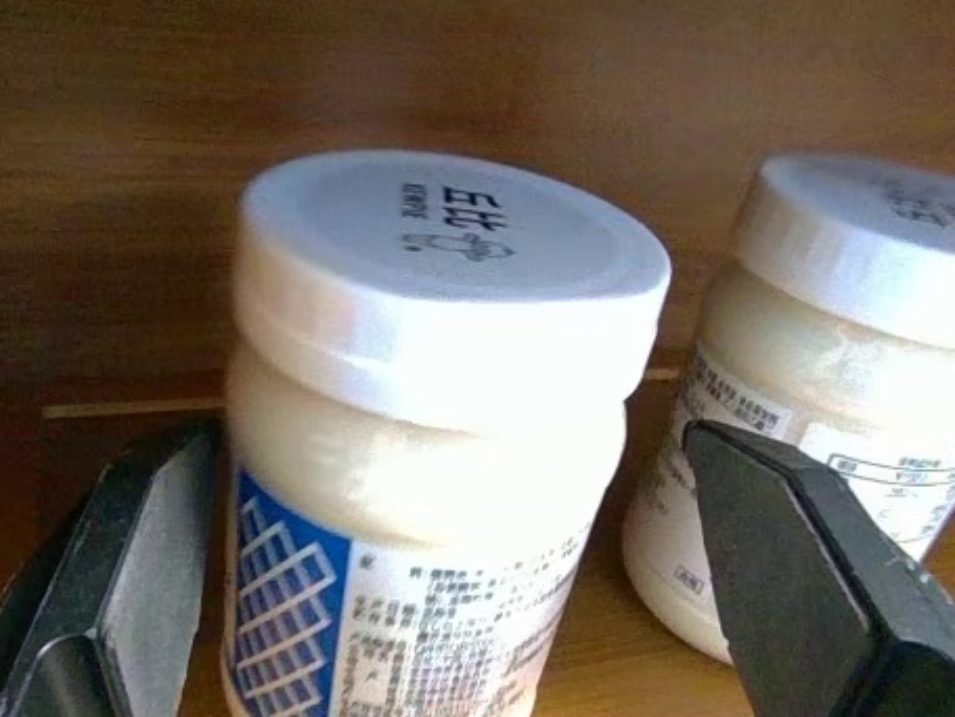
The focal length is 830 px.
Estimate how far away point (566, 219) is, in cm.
12.0
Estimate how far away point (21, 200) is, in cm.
20.2
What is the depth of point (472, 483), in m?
0.10
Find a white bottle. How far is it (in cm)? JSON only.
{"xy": [447, 317], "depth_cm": 8.9}
